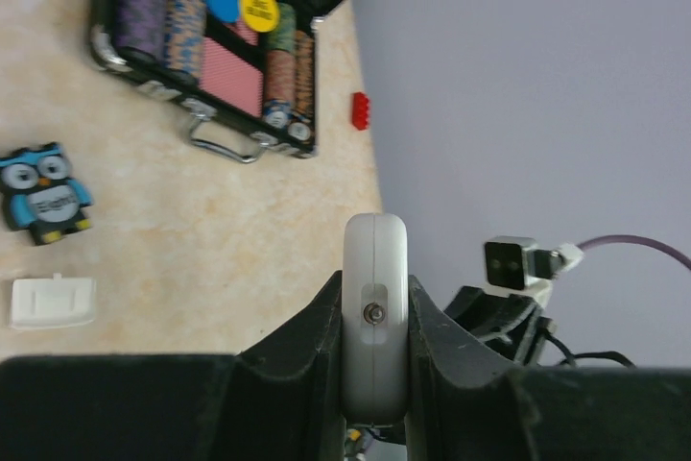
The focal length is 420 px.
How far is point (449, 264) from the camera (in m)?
0.849
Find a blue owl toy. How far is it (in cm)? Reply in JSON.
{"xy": [46, 197], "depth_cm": 30.3}
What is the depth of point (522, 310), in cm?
30.3
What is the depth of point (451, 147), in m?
0.819
